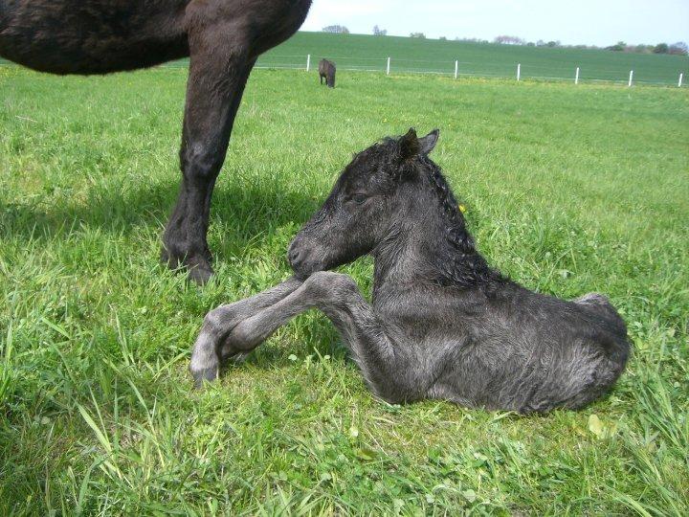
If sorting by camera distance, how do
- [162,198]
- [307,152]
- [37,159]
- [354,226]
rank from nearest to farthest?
1. [354,226]
2. [162,198]
3. [37,159]
4. [307,152]

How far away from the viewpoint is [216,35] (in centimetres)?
344

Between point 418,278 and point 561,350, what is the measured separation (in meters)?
0.82

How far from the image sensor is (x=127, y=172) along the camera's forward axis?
5605 mm

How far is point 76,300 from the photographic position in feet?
10.1

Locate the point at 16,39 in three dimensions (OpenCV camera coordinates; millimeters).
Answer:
(-1917, -1279, 3350)

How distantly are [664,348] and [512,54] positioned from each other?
77.3m

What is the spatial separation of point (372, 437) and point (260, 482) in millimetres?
591

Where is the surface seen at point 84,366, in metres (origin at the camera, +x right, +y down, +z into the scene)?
(-1.14, 0.47, 2.51)

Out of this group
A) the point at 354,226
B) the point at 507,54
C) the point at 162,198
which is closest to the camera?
the point at 354,226

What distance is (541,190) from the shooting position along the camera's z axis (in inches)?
284

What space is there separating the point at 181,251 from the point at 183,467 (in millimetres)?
1889

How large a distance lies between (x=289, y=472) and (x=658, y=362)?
7.06 ft

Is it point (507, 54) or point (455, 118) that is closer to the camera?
point (455, 118)

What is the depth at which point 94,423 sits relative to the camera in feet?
7.14

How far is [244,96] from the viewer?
14.8 metres

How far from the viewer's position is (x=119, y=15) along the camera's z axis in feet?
11.2

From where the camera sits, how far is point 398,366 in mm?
2754

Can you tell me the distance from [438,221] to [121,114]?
7.63 m

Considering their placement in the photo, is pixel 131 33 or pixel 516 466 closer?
pixel 516 466

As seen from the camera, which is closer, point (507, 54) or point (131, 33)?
point (131, 33)

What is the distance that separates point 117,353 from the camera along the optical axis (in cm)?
275

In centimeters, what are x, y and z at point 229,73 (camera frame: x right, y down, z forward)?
(-70, -112, 348)
